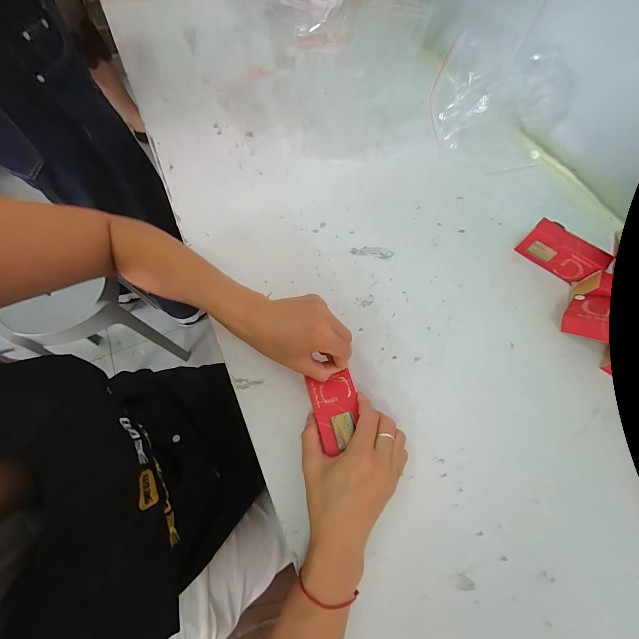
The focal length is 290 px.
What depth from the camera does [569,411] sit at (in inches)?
14.03

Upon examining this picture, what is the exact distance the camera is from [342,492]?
0.823 ft

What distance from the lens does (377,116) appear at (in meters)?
0.59

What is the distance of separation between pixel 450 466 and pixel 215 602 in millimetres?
389

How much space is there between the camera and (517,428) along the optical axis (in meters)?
0.34

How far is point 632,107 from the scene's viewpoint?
1.644ft

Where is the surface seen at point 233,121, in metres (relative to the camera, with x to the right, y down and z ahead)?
(-0.169, -0.388, 0.564)

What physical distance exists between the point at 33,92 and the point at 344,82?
1.758 feet

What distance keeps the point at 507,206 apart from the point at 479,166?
99 mm

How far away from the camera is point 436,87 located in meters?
0.51

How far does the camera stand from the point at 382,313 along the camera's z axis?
40.1 centimetres

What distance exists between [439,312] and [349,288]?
131 millimetres

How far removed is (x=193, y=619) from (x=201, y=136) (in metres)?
0.78

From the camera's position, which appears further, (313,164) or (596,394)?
(313,164)

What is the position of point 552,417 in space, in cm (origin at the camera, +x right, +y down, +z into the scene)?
(28.5, 12.0, 35.2)

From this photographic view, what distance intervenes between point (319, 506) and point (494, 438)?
223 millimetres

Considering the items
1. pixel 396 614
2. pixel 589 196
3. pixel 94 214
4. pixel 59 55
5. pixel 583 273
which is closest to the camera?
pixel 396 614

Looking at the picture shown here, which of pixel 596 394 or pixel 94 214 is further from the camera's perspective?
pixel 596 394

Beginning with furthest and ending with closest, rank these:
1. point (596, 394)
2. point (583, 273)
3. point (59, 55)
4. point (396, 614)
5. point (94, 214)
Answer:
1. point (59, 55)
2. point (583, 273)
3. point (596, 394)
4. point (94, 214)
5. point (396, 614)

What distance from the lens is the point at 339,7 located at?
2.226 feet

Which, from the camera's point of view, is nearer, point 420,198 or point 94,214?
point 94,214

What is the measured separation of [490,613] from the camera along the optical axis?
0.27 meters

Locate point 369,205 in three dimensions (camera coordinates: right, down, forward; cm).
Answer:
(8.4, -19.1, 48.3)
